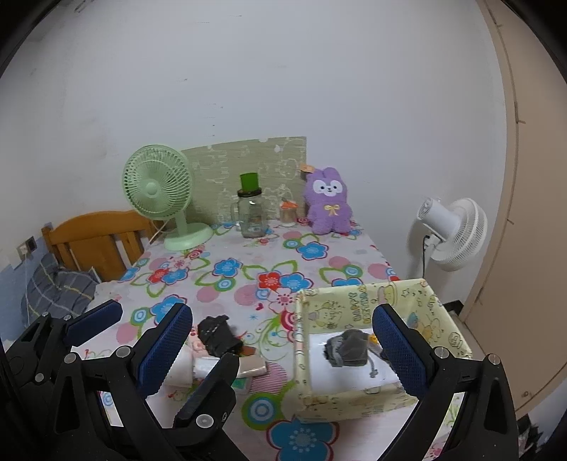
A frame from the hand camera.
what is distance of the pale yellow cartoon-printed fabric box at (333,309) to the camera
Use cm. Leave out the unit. 28.9
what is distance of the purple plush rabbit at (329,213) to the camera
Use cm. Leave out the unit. 61.8
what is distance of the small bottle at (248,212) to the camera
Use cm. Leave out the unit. 61.6
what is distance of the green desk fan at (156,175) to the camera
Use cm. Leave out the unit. 46.7
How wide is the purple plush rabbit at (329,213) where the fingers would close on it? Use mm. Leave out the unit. 119
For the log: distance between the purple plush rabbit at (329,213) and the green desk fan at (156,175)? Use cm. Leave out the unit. 48.6
